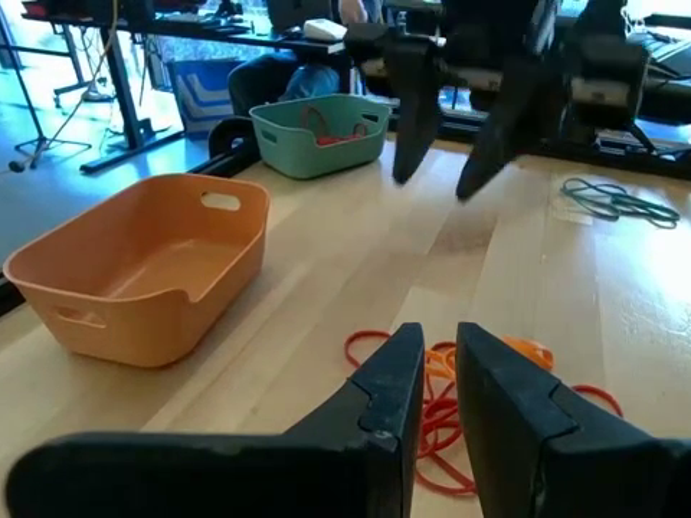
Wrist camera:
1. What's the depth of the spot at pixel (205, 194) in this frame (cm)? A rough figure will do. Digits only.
37
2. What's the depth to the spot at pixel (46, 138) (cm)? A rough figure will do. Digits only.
281
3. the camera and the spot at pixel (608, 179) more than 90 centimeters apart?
no
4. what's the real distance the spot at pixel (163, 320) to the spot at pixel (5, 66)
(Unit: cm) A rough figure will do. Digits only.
456
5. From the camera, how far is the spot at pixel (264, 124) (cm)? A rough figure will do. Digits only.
51
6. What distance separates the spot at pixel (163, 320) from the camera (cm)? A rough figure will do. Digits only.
26
